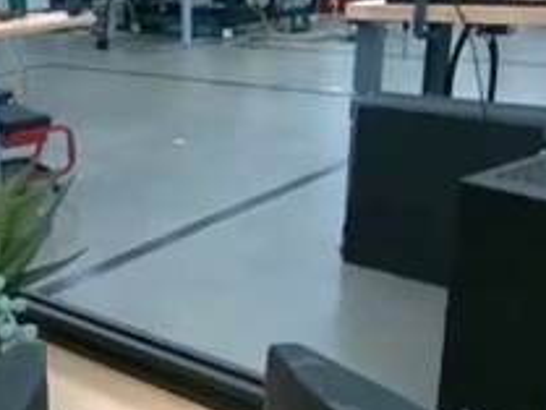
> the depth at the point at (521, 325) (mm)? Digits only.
1856
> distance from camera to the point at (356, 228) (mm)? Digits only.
2879
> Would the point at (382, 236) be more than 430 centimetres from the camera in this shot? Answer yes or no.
No
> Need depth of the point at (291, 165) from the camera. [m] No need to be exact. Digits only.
3.77
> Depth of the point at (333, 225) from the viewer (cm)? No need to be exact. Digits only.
313
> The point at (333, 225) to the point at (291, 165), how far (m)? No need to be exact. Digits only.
0.70
